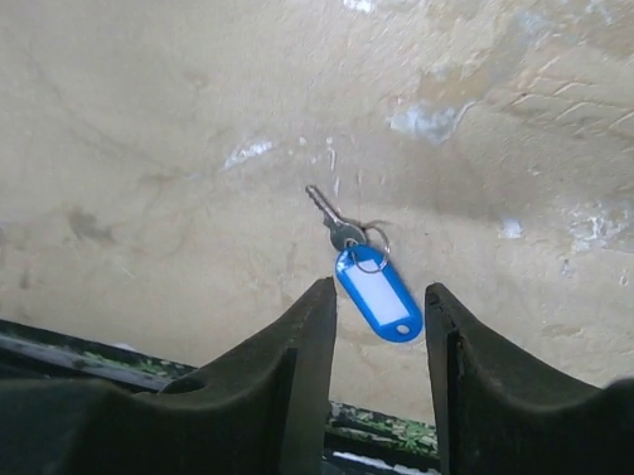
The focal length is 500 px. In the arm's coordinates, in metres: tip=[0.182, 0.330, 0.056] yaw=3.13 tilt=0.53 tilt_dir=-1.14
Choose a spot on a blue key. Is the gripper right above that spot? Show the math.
Blue key: at (381, 295)
Going straight down, the gripper lands at: (409, 238)
Error right in the image: about -0.011 m
Error up in the image: about -0.025 m
Image right, in the arm's axes = (cos(yaw), sin(yaw)) = (cos(3.13), sin(3.13)) = (-1.000, 0.012)
Image up, in the arm's axes = (-sin(yaw), cos(yaw)) = (-0.012, -1.000)
Move = error right * image right + error up * image up = -0.011 * (-1.000, 0.012) + (-0.025) * (-0.012, -1.000) = (0.011, 0.025) m
New position = tip + move = (0.182, 0.330) + (0.011, 0.025) = (0.193, 0.355) m
Distance to move = sqrt(0.011^2 + 0.025^2) = 0.027 m
Lined up (within 0.02 m)? 0.027 >= 0.02, so no
